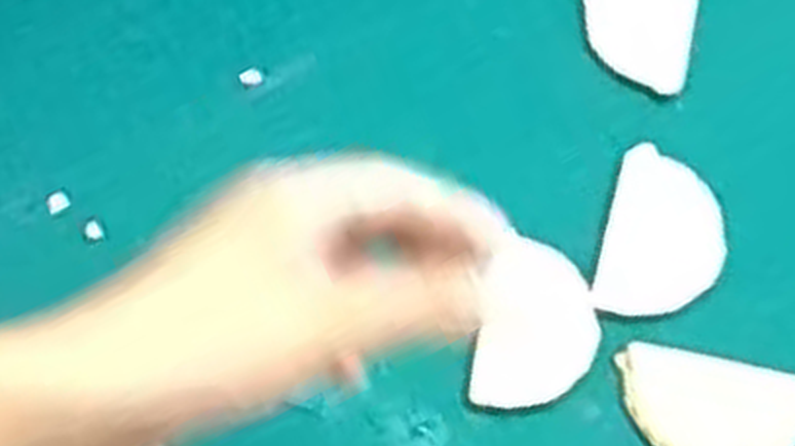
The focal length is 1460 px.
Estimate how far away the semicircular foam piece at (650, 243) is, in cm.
56.4
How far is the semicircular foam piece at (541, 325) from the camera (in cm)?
55.1
